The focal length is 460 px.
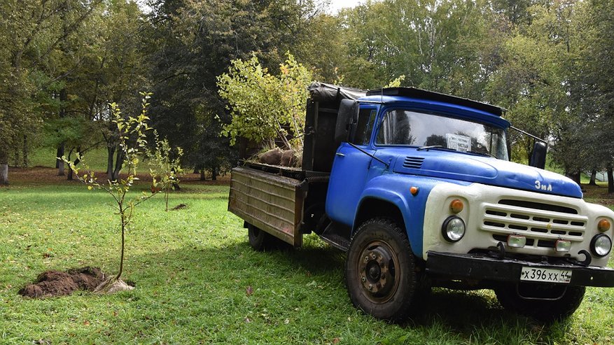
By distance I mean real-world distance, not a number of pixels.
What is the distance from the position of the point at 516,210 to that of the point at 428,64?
34532mm

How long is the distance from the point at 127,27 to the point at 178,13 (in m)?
3.96

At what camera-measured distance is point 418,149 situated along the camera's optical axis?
16.6 feet

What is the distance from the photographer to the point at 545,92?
2522cm

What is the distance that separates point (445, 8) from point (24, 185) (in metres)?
31.7

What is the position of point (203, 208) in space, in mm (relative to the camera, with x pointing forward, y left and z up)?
(15031, 3364, -1159)

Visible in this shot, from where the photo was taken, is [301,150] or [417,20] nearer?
[301,150]

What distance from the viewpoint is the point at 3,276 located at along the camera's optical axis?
6.38 metres

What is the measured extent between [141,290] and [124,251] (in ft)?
8.97

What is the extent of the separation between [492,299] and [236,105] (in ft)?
19.0

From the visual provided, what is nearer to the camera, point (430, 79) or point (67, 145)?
point (67, 145)

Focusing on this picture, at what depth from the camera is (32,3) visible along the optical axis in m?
22.0

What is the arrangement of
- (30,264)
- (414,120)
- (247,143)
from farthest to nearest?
(247,143)
(30,264)
(414,120)

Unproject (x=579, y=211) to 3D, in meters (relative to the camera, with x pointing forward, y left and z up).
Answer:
(4.49, -2.64, -0.38)

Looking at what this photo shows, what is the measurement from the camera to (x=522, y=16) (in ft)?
129

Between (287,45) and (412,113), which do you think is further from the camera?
(287,45)

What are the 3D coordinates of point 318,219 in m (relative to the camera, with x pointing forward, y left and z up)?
(6.77, -0.16, -0.69)

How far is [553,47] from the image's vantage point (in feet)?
85.2

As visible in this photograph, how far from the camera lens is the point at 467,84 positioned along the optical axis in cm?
3284

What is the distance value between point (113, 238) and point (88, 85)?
2202 centimetres

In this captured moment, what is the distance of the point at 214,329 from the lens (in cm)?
462

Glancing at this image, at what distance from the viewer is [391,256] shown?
182 inches

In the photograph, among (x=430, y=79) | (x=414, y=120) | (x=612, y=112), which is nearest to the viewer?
(x=414, y=120)
